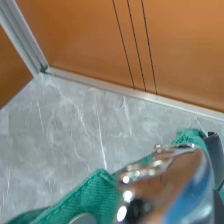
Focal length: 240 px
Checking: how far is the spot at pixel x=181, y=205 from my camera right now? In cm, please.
I'd say 8 centimetres.
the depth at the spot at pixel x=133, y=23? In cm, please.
53 centimetres or so.
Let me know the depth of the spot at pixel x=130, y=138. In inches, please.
Roughly 23 inches from the viewpoint.
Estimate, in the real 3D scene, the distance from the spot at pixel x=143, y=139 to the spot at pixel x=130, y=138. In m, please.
It's about 0.03 metres.
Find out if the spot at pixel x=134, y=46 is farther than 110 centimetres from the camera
no
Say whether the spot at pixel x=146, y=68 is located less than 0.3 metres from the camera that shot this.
no
